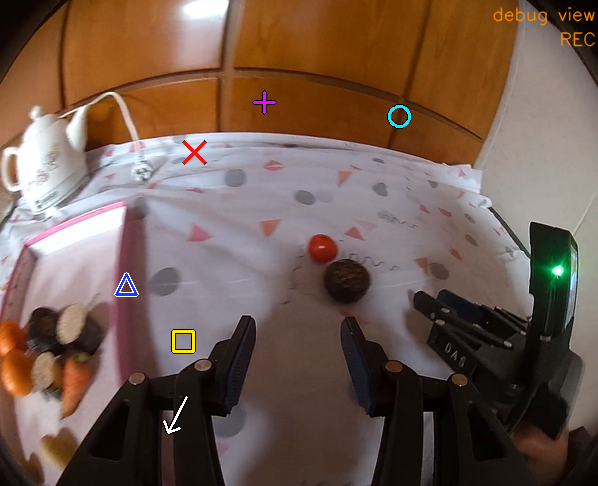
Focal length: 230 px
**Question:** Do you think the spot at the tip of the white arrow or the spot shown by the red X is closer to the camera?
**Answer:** The spot at the tip of the white arrow.

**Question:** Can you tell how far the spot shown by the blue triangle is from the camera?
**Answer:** 15.2 centimetres.

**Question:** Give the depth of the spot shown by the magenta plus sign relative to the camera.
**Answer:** 36.3 centimetres.

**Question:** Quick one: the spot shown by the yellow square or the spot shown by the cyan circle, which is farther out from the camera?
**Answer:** The spot shown by the cyan circle.

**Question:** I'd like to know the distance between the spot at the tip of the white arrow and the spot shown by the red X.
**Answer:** 41.2 centimetres.

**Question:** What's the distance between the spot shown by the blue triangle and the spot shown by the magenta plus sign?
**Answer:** 39.3 centimetres.

